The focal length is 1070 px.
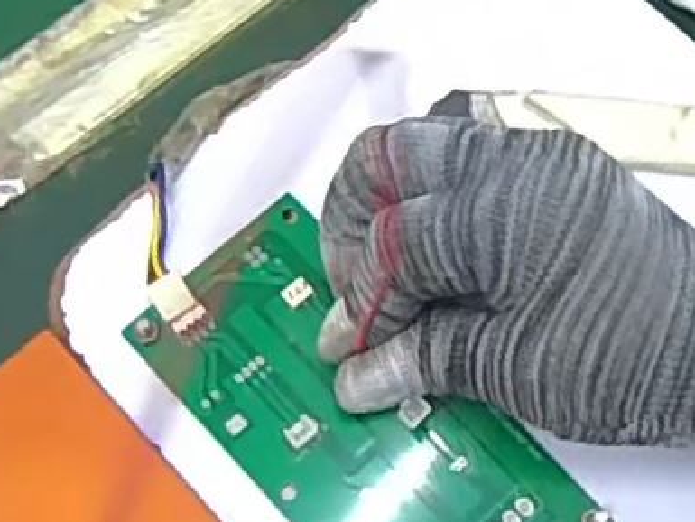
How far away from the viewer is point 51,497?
298 millimetres

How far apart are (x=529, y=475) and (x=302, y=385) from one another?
6.9cm

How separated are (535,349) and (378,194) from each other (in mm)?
58

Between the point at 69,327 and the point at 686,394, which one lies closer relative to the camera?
the point at 686,394

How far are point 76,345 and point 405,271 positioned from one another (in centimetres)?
10.5

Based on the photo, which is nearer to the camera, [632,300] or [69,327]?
[632,300]

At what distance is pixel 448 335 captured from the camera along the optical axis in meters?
0.280

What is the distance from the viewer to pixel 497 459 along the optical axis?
0.297 metres

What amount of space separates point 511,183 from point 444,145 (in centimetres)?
2.7

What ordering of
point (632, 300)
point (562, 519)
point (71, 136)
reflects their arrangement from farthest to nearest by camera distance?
point (71, 136) > point (562, 519) > point (632, 300)

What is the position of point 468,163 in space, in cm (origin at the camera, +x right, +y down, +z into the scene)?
(3.0, -2.4, 26.4)

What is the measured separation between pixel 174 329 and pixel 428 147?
92mm

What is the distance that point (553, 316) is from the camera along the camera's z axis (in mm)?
251

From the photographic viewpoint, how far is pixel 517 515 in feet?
0.956

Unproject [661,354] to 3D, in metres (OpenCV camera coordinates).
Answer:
(0.074, 0.022, 0.248)

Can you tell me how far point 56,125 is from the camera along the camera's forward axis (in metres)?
0.354

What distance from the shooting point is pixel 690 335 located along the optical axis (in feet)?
0.817

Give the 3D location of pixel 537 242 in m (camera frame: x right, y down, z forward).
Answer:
(0.044, -0.004, 0.247)

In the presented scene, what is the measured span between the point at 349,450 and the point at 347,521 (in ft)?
0.063

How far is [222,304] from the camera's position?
31.2 centimetres

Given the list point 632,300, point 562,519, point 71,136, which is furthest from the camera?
point 71,136

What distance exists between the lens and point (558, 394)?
258 millimetres
